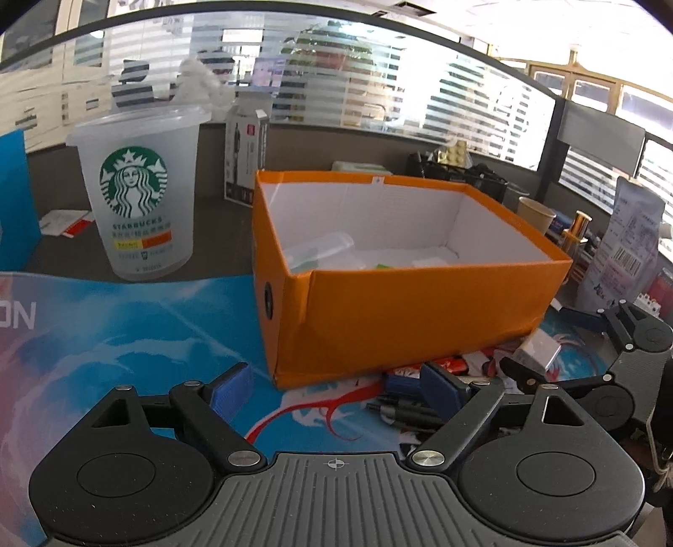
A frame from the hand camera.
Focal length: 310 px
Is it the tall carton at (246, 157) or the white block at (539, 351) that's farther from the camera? The tall carton.
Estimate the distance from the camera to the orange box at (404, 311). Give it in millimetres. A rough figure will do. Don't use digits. Two hundred three millimetres.
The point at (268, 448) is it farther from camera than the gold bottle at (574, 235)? No.
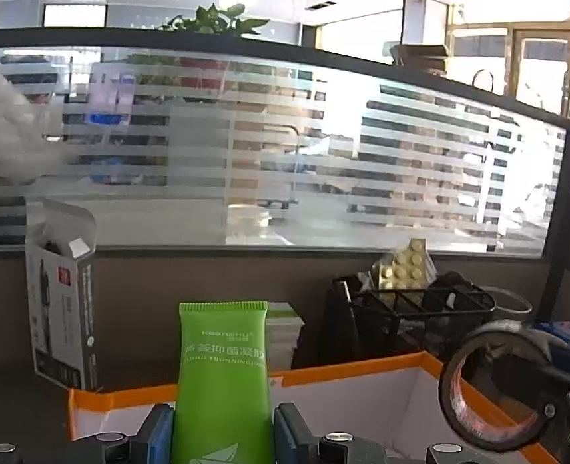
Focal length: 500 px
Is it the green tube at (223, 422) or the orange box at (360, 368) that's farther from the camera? The orange box.
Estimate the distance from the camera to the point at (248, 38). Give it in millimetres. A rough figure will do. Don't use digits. Four hundred seventy-three millimetres.
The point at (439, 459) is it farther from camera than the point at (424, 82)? No.
